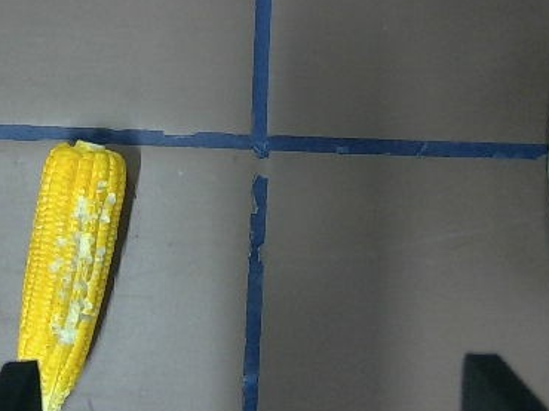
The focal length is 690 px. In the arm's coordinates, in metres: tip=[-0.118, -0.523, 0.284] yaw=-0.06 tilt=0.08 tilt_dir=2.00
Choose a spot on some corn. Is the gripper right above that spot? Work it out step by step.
Corn: at (85, 175)
Spot straight below the gripper: (227, 198)
Offset right in the picture ~ -0.084 m
Offset up in the picture ~ 0.020 m
Picture right, in the arm's axes = (cos(yaw), sin(yaw)) = (cos(-0.06), sin(-0.06)) = (0.998, -0.060)
Picture up, in the arm's axes = (-sin(yaw), cos(yaw)) = (0.060, 0.998)
Move = offset right * picture right + offset up * picture up = -0.084 * (0.998, -0.060) + 0.020 * (0.060, 0.998) = (-0.083, 0.025) m
Goal = tip + move = (-0.118, -0.523) + (-0.083, 0.025) = (-0.201, -0.498) m
Distance to move = sqrt((-0.083)**2 + 0.025**2) = 0.087 m
Lined up (within 0.02 m)? 0.087 >= 0.02, so no
